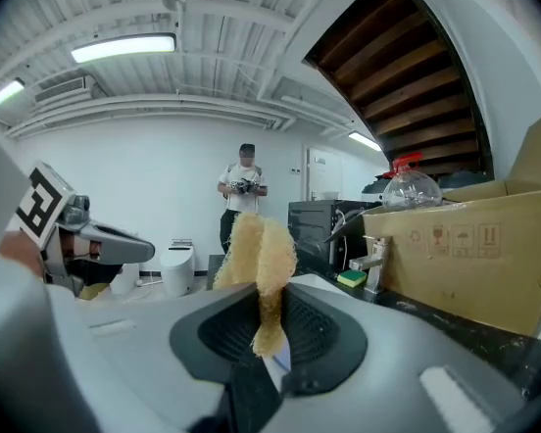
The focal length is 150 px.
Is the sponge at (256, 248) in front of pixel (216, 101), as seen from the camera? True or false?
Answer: true
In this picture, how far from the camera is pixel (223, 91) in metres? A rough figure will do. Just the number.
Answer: 1.8
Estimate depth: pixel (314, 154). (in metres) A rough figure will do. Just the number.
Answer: 2.7
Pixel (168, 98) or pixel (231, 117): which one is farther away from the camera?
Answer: pixel (231, 117)
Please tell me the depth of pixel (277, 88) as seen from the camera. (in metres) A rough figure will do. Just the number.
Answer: 1.7
